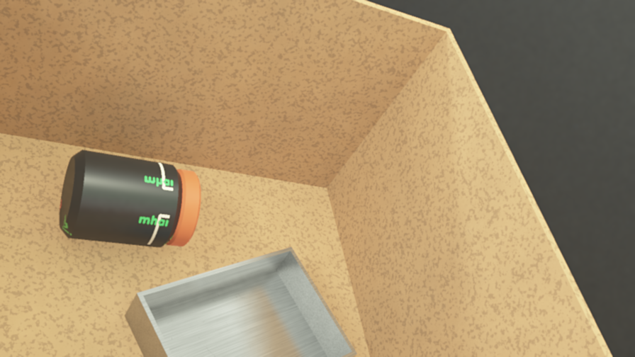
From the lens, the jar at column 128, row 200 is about 19.1 inches away.
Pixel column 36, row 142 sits 21.8 inches from the camera.
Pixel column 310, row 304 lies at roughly 21.9 inches from the camera.
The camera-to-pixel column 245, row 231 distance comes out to 23.6 inches.
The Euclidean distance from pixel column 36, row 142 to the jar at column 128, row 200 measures 5.1 inches.
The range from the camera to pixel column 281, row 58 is 21.3 inches.
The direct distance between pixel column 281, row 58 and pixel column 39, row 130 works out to 8.4 inches.
